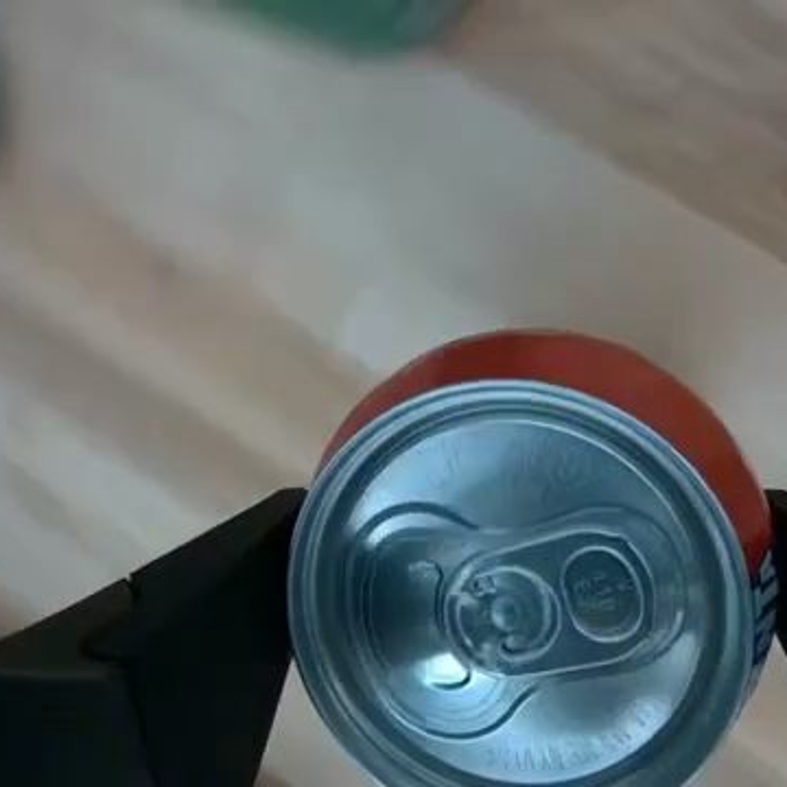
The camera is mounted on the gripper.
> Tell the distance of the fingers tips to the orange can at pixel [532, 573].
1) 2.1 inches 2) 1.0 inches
2
